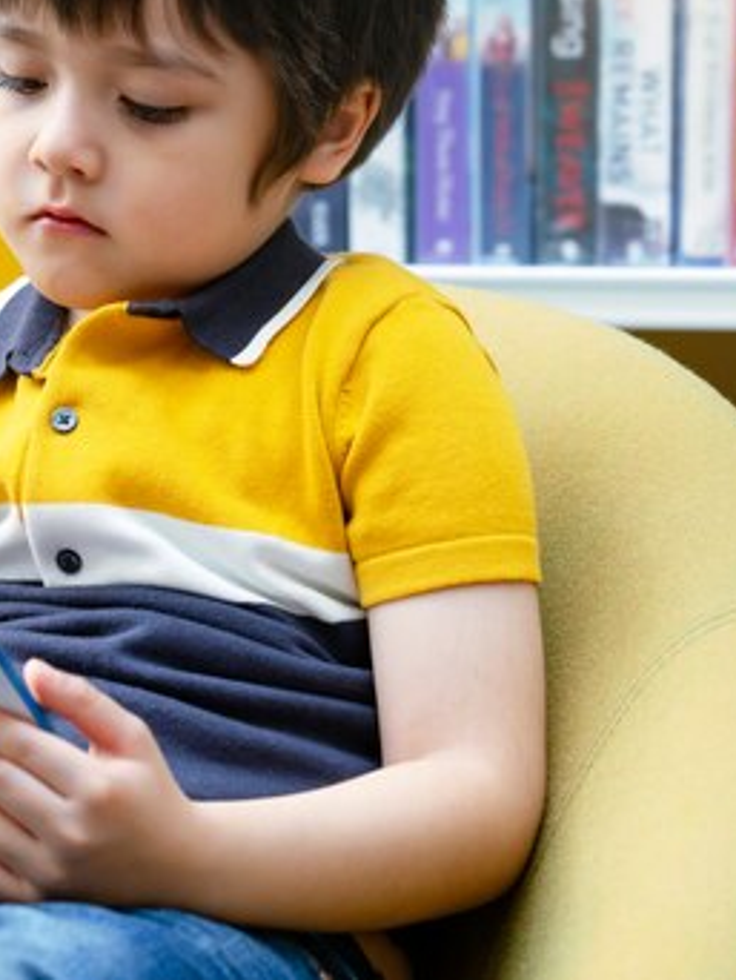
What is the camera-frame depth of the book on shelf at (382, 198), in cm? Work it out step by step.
Edge pixels: (400, 117), (399, 262)
Physical size across the line of sight ≈ 7.6 cm
Size in the image = √((400 − 399)² + (262 − 117)²) = 145 px
Focal length ≈ 5050 px
Distance from the camera = focal length × physical size / size in the image = 5050 × 7.6 / 145 = 264.7 cm
